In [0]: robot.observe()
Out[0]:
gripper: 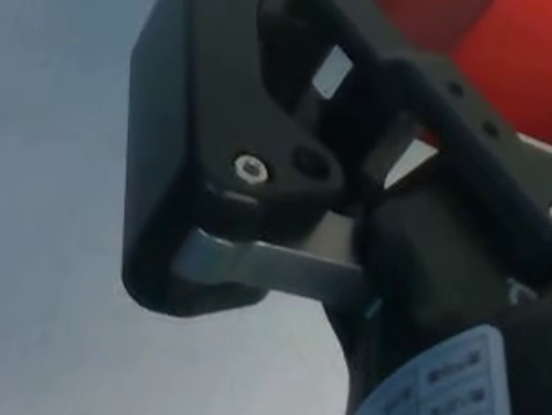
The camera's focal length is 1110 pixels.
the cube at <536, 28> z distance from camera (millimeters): 218
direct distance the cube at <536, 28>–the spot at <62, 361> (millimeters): 198
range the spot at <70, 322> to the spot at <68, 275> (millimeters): 20
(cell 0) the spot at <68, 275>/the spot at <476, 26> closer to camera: spot at <476, 26>
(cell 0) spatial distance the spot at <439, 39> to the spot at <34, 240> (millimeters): 144
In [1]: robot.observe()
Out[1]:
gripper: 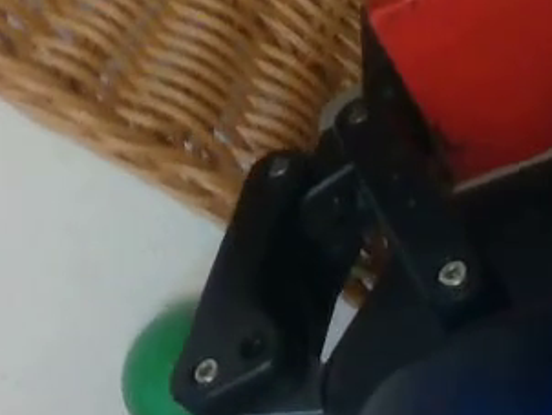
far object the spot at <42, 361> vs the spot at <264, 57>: spot at <42, 361>
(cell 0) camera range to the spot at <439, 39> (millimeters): 229
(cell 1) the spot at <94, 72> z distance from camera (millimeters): 276
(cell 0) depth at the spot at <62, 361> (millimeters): 354
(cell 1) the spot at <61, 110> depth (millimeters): 268
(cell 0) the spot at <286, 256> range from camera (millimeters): 148
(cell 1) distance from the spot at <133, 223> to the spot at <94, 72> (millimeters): 85
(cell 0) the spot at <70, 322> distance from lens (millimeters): 343
